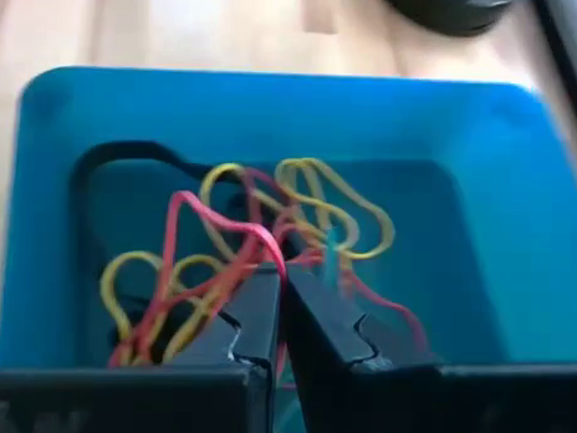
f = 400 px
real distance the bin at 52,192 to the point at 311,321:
6.2 inches
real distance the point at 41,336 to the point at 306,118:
6.5 inches
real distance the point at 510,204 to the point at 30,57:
11.9 inches
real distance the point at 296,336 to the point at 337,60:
9.7 inches
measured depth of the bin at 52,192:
7.1 inches
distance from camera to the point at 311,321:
3.1 inches
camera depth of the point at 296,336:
3.5 inches
